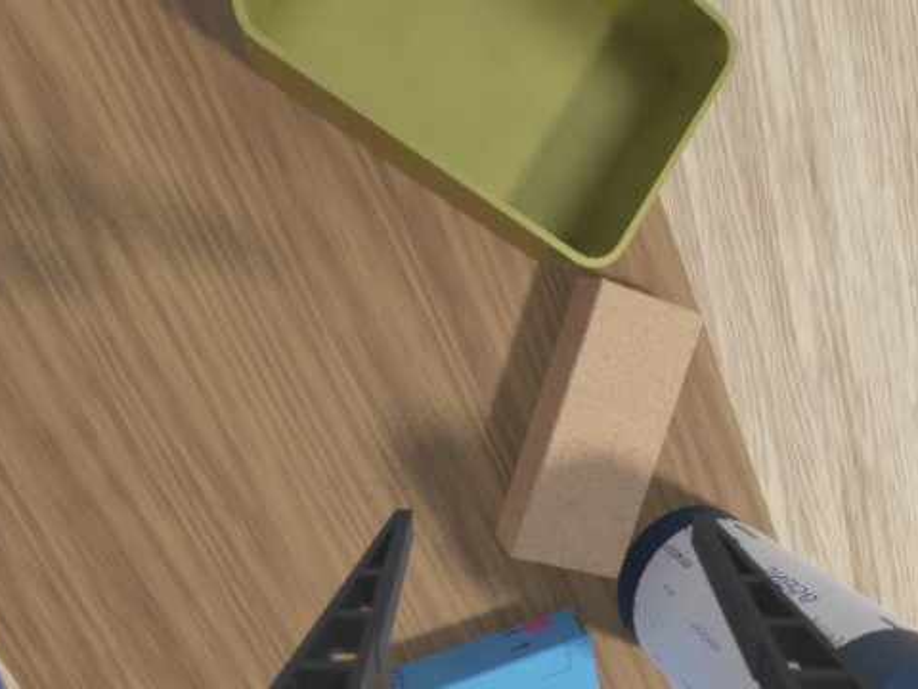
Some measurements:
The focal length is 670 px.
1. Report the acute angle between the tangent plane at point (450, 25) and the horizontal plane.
0°
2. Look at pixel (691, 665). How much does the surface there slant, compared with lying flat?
90°
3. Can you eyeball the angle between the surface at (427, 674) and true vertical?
0°
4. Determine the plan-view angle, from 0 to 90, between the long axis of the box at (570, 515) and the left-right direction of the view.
72°
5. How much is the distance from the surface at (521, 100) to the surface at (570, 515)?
14.5 cm
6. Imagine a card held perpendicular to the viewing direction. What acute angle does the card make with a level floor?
15°
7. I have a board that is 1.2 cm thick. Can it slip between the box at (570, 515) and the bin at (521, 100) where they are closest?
no
